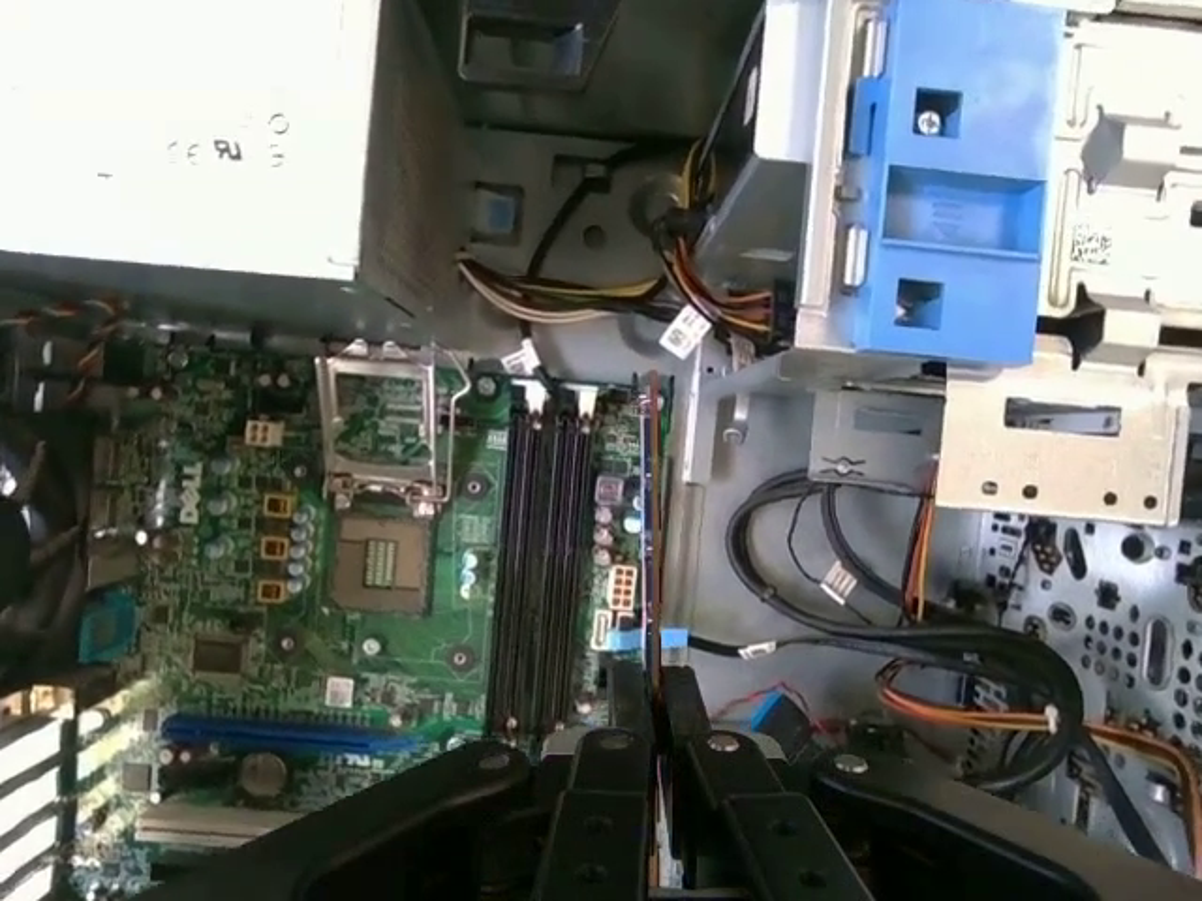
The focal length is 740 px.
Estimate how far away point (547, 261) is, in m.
0.326
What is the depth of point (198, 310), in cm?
26.3
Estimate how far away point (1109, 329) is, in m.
0.173
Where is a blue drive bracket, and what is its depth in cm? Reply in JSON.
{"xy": [949, 130], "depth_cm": 16.9}
